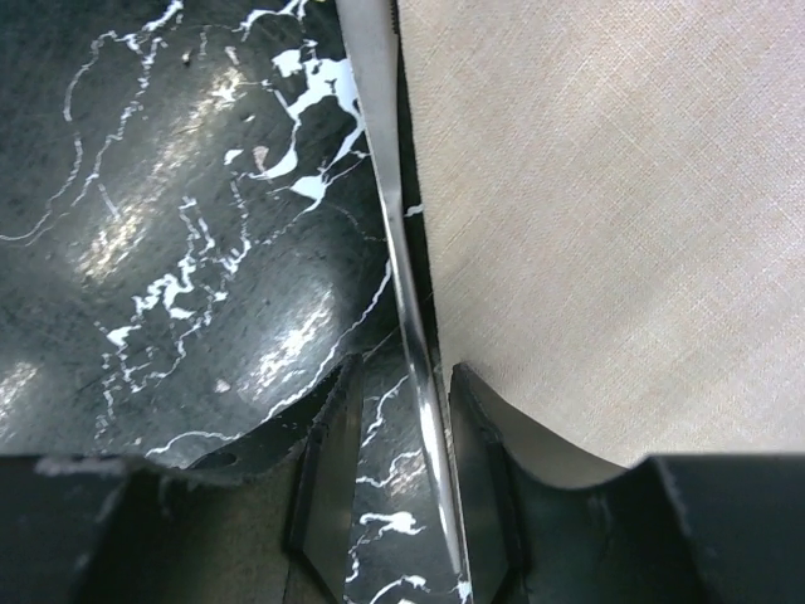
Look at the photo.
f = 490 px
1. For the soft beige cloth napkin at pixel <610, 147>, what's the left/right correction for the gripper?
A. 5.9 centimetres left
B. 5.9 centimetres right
B
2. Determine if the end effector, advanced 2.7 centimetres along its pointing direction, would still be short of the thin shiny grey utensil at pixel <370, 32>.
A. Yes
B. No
A
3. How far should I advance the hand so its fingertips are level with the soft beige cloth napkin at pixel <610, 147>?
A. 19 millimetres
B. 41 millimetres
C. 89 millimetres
B
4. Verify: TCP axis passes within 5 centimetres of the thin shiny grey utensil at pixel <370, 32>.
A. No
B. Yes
A
